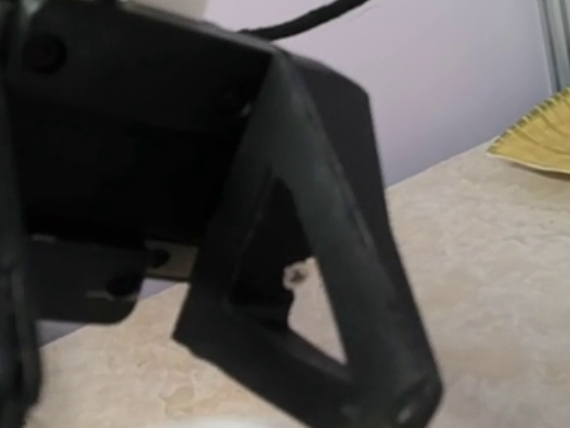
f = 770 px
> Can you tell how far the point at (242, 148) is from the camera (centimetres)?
Looks like 16.1 centimetres.
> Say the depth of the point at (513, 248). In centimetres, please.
Depth: 64.7 centimetres.
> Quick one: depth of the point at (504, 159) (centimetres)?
The camera is 80.7 centimetres from the point at (504, 159).
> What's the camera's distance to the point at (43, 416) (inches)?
Close to 24.0 inches.
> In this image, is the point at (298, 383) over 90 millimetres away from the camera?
Yes
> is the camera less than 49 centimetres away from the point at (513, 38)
No
